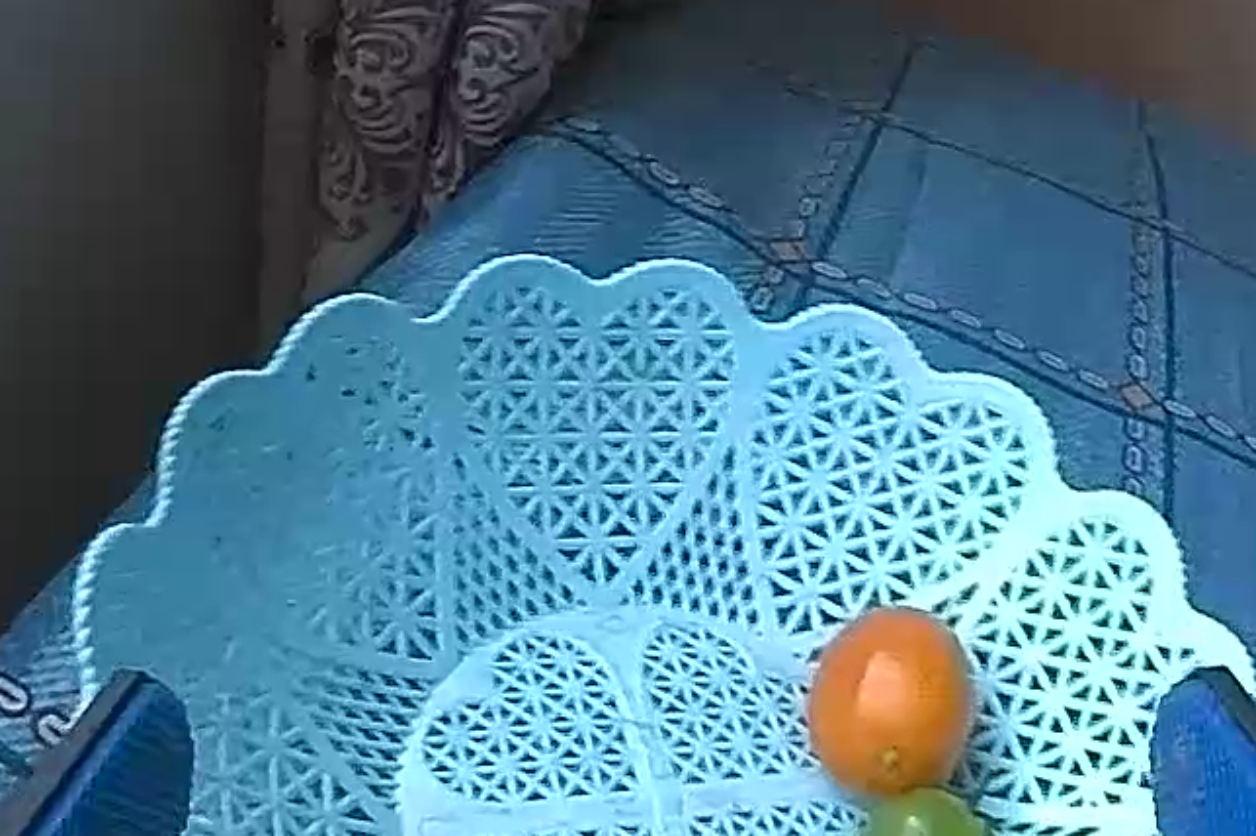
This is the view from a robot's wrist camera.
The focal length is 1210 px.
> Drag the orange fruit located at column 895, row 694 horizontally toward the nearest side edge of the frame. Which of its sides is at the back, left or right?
left
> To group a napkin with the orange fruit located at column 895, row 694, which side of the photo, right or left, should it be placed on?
right
